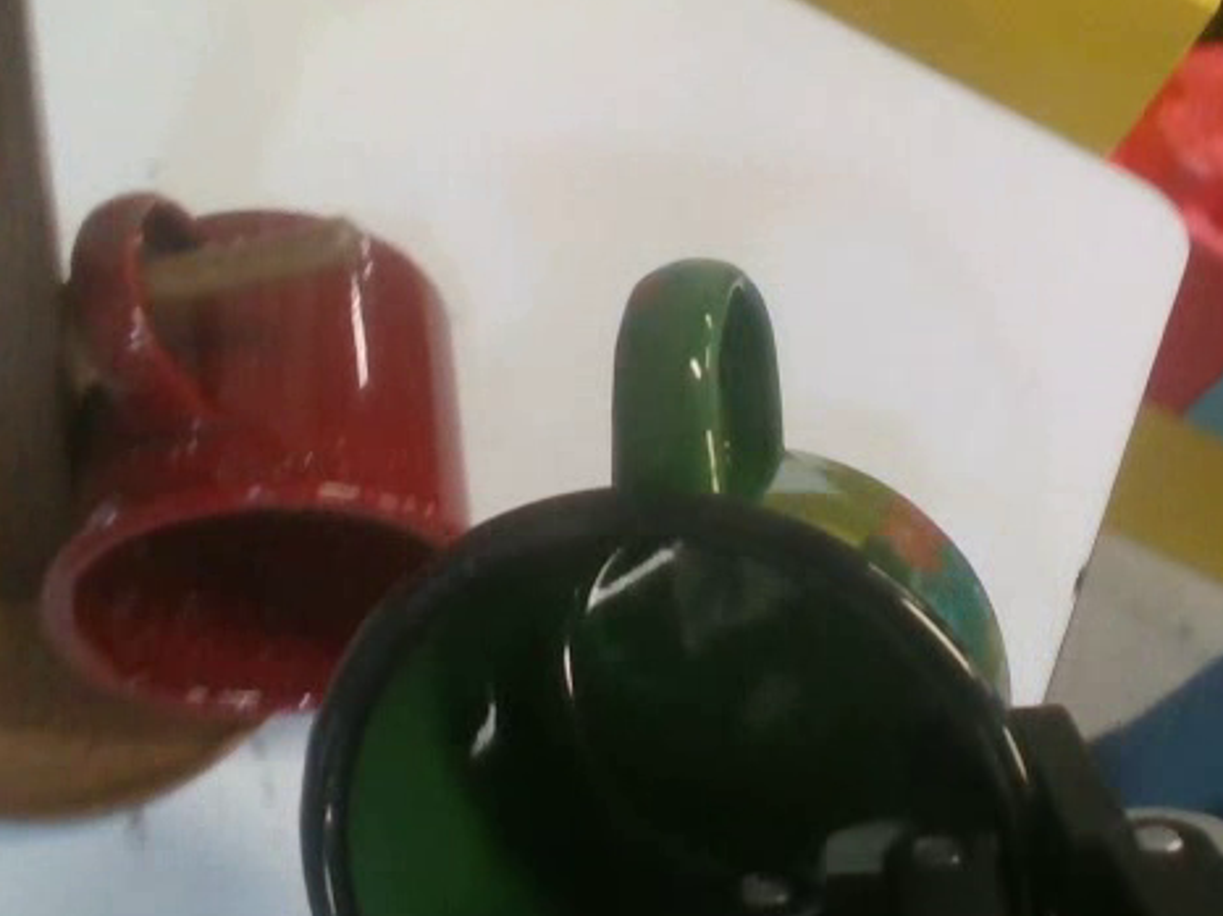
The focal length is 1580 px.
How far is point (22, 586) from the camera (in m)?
0.405
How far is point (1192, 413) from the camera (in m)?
1.190
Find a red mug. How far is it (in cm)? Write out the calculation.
Pixel: (266, 423)
Edge pixels: (76, 447), (463, 480)
Apparent size = sqrt((463 - 76)**2 + (480 - 447)**2) = 388 px
Real size ~ 8.3 cm
Depth = focal length * real size / apparent size = 1580 * 8.3 / 388 = 33.8 cm
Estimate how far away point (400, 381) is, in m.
0.359
